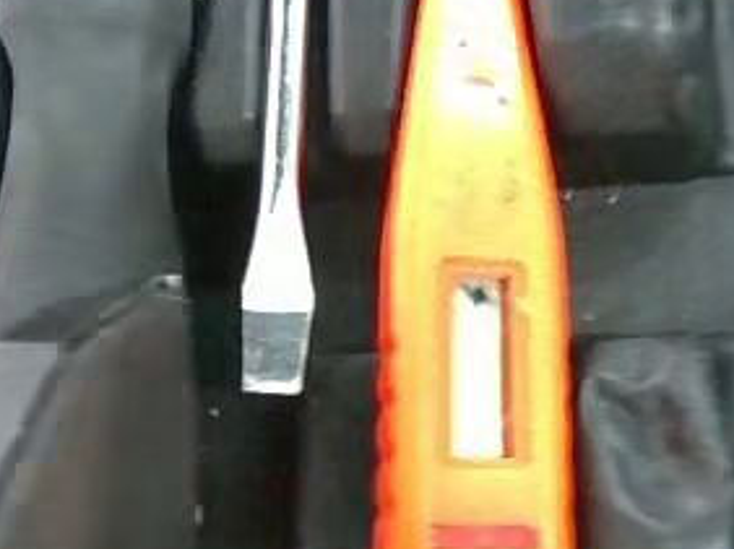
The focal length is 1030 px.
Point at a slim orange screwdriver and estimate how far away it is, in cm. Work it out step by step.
Pixel: (475, 360)
Opposite edges: (383, 281), (566, 281)
Apparent span = 566 − 383 = 183 px
Actual span ≈ 1.8 cm
Distance from the camera = focal length × actual span ÷ apparent span = 1030 × 1.8 ÷ 183 = 10.1 cm
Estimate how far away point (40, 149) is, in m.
0.107
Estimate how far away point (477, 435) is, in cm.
9.7
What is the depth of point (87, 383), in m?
0.078
